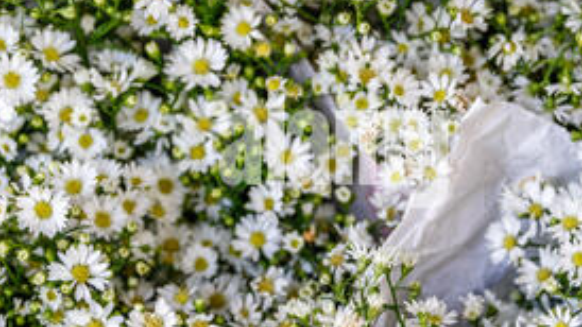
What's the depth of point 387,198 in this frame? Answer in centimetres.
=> 45.5
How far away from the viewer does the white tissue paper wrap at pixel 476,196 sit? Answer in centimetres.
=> 44.8
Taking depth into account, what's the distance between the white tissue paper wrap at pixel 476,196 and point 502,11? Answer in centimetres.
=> 7.1
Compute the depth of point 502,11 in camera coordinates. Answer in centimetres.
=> 48.3
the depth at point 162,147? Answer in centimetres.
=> 47.4
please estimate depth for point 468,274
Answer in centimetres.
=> 45.2
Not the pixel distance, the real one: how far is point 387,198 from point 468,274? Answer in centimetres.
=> 3.5
